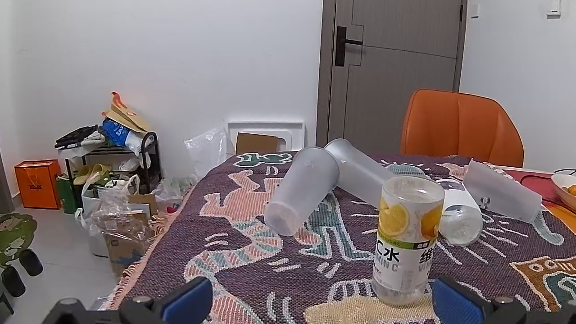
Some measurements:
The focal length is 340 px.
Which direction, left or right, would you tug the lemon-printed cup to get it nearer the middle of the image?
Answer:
Left.
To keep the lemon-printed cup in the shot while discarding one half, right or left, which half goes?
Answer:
Left.
